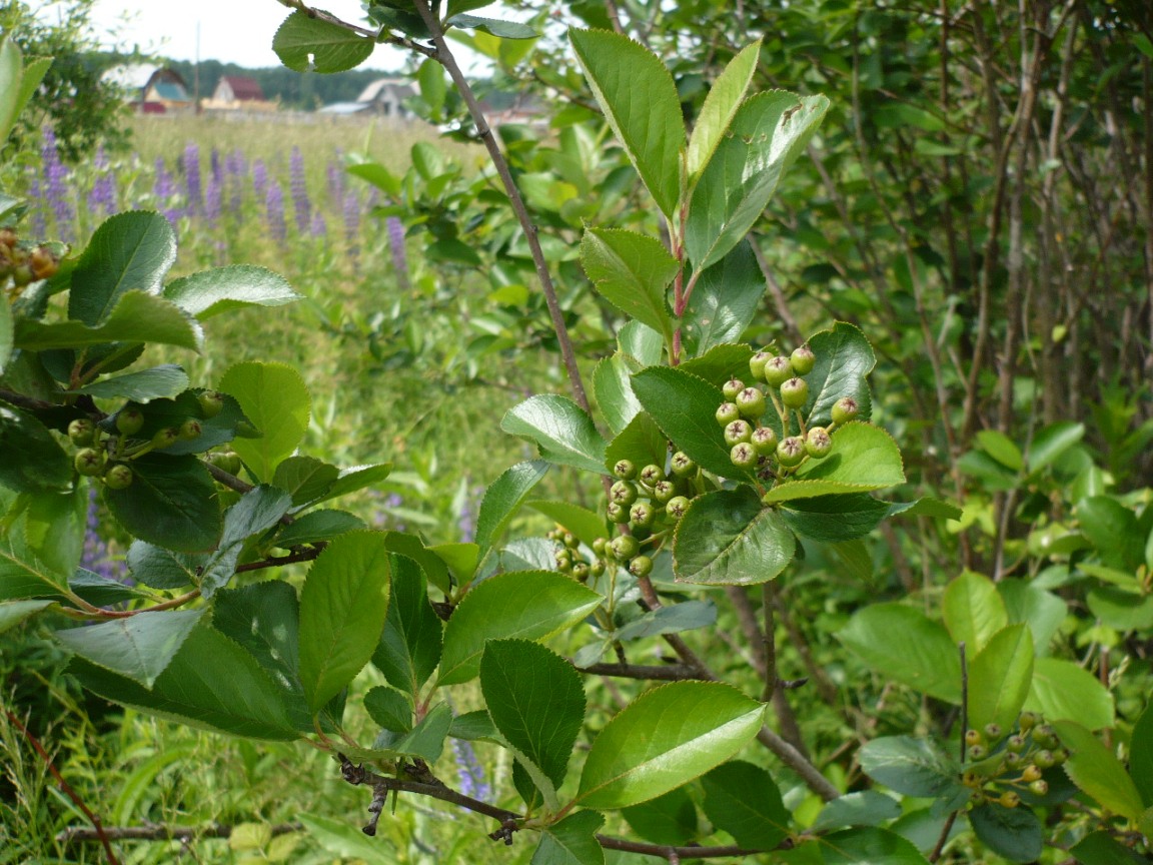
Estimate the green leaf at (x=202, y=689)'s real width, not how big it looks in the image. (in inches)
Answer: About 1.3 inches.
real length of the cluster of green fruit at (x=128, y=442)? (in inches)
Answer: Around 2.1 inches long.
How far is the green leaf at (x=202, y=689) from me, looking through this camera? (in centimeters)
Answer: Approximately 46.7 centimeters.
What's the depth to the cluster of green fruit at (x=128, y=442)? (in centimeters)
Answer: Estimated at 48.2 centimeters.
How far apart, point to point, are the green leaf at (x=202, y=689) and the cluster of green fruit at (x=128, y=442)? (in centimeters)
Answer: Estimated: 8.8 centimeters.
